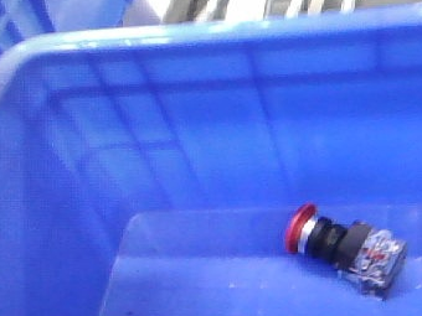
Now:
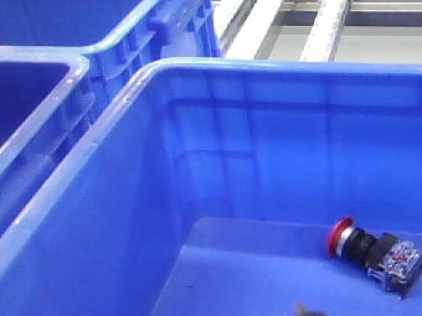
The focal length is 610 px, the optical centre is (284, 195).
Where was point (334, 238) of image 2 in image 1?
[294, 235]
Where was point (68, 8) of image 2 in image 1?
out of view
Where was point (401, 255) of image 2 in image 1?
[377, 252]
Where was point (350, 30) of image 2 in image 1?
out of view
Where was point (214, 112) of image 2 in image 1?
[112, 101]
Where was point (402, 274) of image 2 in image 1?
[380, 278]
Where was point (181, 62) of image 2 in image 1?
[48, 48]
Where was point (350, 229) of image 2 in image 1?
[313, 221]
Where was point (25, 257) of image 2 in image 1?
out of view
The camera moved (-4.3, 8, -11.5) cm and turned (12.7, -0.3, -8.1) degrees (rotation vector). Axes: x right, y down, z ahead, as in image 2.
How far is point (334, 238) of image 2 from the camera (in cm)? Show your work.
Same point in image 1: (294, 235)
Lens distortion: small
Without the rotation = (294, 235) rotated by (-12.7, 0.3, 8.1) degrees = (282, 376)
Shift in y = 376 − 238 = 138 px
Pixels from centre = 376 − 195 = 181 px
Depth = (focal length × move down − pixels from centre × move ahead) / shift = (610 × 8 − 181 × (-11.5)) / 138 = (4880 − (-2081.5)) / 138 = 6961.5 / 138 = 50.4 cm
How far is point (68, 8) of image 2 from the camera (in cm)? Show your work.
Same point in image 1: out of view, so can't triangulate
Depth by eye ≈ 82.8 cm
